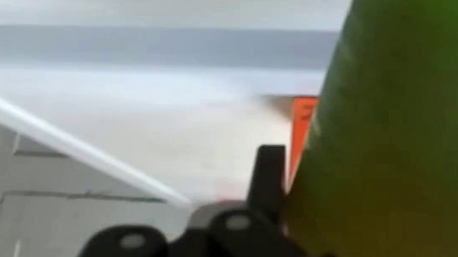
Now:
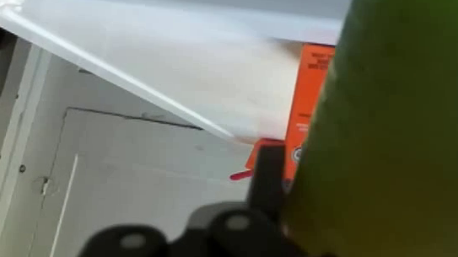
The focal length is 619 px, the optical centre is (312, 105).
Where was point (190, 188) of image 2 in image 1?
out of view
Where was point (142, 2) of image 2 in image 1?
[131, 70]
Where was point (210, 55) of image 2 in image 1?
[189, 118]
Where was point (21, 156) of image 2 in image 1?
out of view
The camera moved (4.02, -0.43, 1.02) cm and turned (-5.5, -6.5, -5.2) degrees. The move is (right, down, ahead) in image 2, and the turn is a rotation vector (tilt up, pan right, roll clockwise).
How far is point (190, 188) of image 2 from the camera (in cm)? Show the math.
In image 1: out of view, so can't triangulate
Depth: about 138.1 cm
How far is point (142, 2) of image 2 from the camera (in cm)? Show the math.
In image 1: (131, 70)
Lens distortion: small
With the camera's turn undone = (131, 70) rotated by (5.5, 6.5, 5.2) degrees = (210, -1)
Disparity in x = 210 - 142 = 68 px
Pixels from centre = 210 - 312 = -102 px
Depth = (focal length * move right - pixels from centre * move ahead) / disparity = (619 * 4.02 - (-102) * 1.02) / 68 = (2488.38 - (-104.04)) / 68 = 2592.42 / 68 = 38.1 cm
